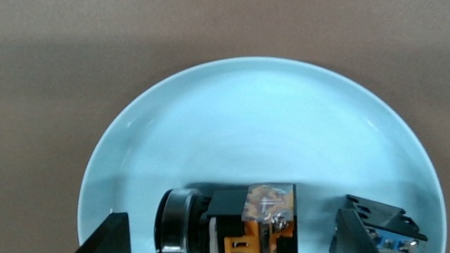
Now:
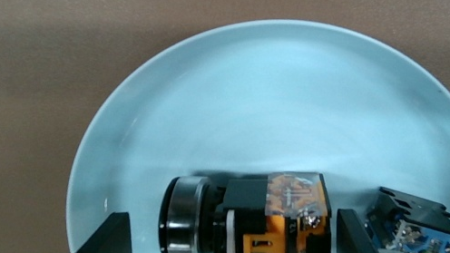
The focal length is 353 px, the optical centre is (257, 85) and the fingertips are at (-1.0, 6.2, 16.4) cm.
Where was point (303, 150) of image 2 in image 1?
[280, 164]
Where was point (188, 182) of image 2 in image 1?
[179, 194]
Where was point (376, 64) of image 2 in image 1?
[339, 91]
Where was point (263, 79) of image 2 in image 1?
[244, 104]
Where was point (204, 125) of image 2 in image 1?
[196, 143]
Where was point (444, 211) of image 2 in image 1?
[401, 215]
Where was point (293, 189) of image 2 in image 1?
[269, 198]
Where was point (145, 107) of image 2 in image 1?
[145, 127]
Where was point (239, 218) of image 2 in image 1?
[220, 223]
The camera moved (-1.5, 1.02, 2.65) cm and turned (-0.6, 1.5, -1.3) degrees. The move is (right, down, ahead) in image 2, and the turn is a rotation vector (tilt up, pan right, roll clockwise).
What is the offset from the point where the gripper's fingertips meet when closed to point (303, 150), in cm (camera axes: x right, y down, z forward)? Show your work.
Same point in image 1: (280, 164)
Lens distortion: small
With the camera's turn undone = (280, 164) rotated by (0.6, -1.5, 1.3) degrees = (269, 160)
Disparity in x = 269 − 303 = -34 px
Pixels from centre = 269 − 257 = 12 px
Depth = (focal length × move right − pixels from centre × move ahead) ÷ disparity = (353 × (-1.5) − 12 × 2.65) ÷ (-34) = (-529.5 − 31.8) ÷ (-34) = -561.3 ÷ (-34) = 16.5 cm
Right of the camera = (x − centre x) × depth ÷ focal length = (303 − 257) × 16.5 ÷ 353 = 2.2 cm
Down from the camera = (y − centre y) × depth ÷ focal length = (150 − 85) × 16.5 ÷ 353 = 3.0 cm
From the fingertips = (right, down, depth) − fingertips = (2.2, 3.0, 16.5) − (-1.0, 6.2, 16.4) = (3.2, -3.2, 0.1) cm
Is that point where the fingertips would close? no
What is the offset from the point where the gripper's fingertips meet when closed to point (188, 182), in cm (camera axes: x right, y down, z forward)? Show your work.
Same point in image 1: (179, 194)
Lens distortion: small
With the camera's turn undone = (179, 194) rotated by (0.6, -1.5, 1.3) degrees = (167, 189)
Disparity in x = 167 − 188 = -21 px
Pixels from centre = 167 − 257 = -90 px
Depth = (focal length × move right − pixels from centre × move ahead) ÷ disparity = (353 × (-1.5) − (-90) × 2.65) ÷ (-21) = (-529.5 − (-238.5)) ÷ (-21) = -291 ÷ (-21) = 13.9 cm
Right of the camera = (x − centre x) × depth ÷ focal length = (188 − 257) × 13.9 ÷ 353 = -2.7 cm
Down from the camera = (y − centre y) × depth ÷ focal length = (182 − 85) × 13.9 ÷ 353 = 3.8 cm
From the fingertips = (right, down, depth) − fingertips = (-2.7, 3.8, 13.9) − (-1.0, 6.2, 16.4) = (-1.7, -2.4, -2.5) cm
Is that point where the fingertips would close? no
